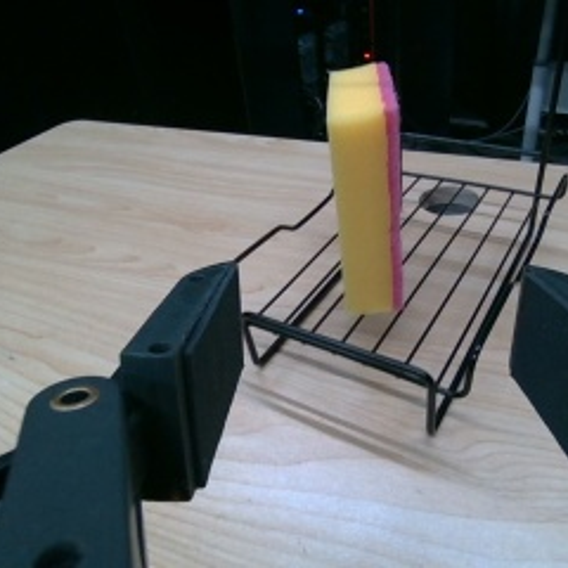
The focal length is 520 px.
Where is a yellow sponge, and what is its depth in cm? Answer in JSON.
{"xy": [363, 192], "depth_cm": 22.8}
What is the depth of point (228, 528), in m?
0.226
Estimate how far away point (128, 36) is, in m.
1.369
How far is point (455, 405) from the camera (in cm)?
26.3
